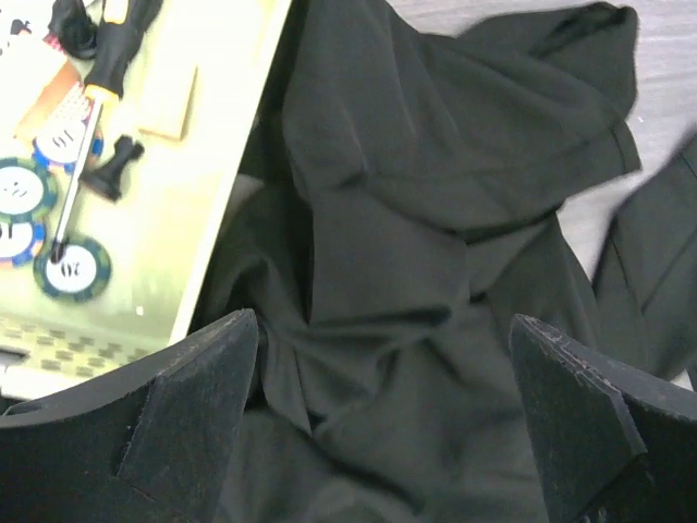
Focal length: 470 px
What's the distance to the yellowish board located at (179, 207) from the camera position (cm)? A rough figure will do.
29
What is the distance between the camera and pixel (64, 479) (cm)? A rough figure will do.
7
In this image, is pixel (618, 49) over 13 centimeters away from the camera? (Y/N)
Y.
I'd like to know the distance between pixel (221, 97) and pixel (64, 479). Use cm. A rough figure will do.
27
How far is pixel (436, 156) from where the picture was taken (cm)? A rough figure will do.
31
What depth would a depth sensor at the camera report for pixel (492, 455) (cm)? A rough figure will do.
30
